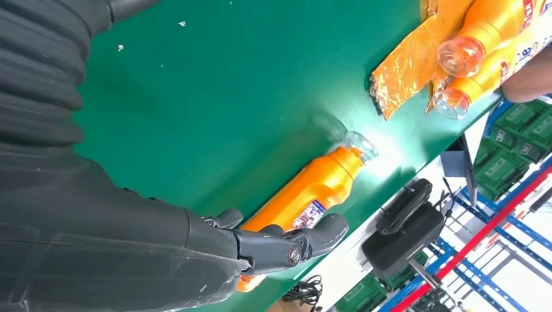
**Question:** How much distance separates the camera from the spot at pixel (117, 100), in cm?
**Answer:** 24.0 centimetres

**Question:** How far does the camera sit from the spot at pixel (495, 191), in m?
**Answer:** 2.408 metres

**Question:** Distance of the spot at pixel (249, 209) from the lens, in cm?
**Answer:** 43.5 centimetres

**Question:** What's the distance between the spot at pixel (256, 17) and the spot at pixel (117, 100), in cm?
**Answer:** 14.7 centimetres

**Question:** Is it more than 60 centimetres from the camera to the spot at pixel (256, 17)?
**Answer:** no

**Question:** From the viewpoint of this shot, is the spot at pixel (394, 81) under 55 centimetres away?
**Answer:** yes

